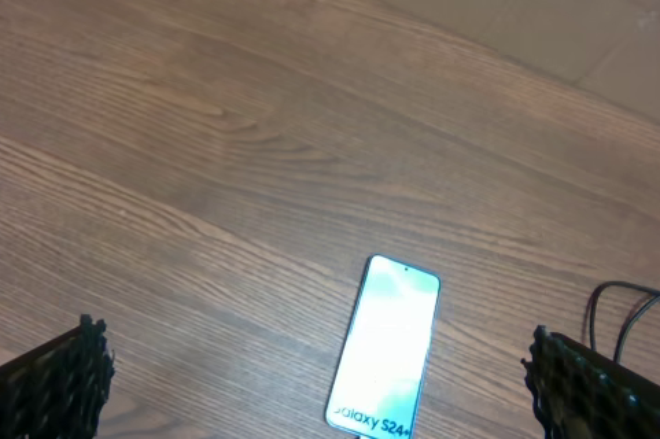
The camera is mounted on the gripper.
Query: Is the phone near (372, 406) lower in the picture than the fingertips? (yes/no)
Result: Yes
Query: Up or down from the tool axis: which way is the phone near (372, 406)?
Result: Down
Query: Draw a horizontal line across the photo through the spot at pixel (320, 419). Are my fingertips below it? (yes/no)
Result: No
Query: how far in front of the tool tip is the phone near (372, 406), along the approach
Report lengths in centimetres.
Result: Around 19.4 cm
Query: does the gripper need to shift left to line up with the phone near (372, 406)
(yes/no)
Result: No
